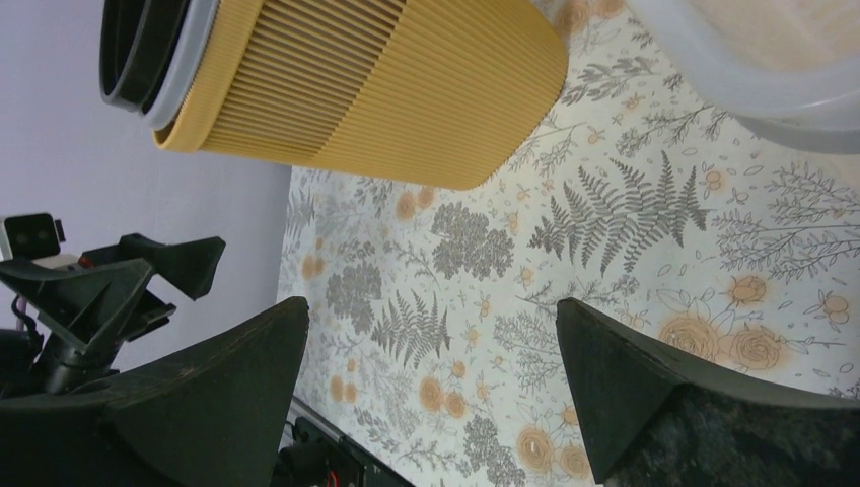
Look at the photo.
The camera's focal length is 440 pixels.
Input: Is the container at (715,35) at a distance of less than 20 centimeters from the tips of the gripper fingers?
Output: Yes.
